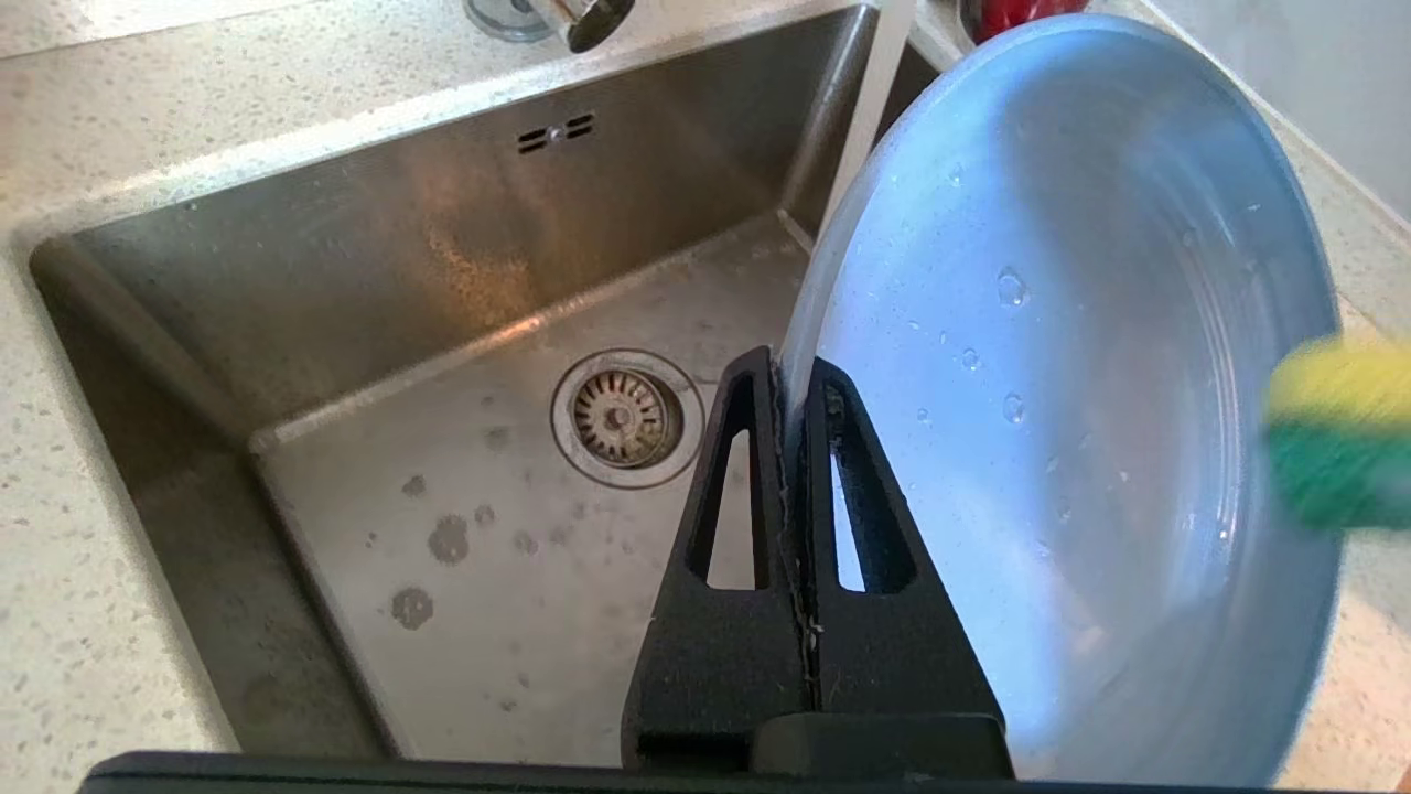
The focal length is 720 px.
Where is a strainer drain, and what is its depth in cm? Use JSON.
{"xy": [629, 415], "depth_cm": 53.4}
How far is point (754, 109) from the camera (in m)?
0.479
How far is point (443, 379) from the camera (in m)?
0.505
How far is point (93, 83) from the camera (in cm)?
28.7
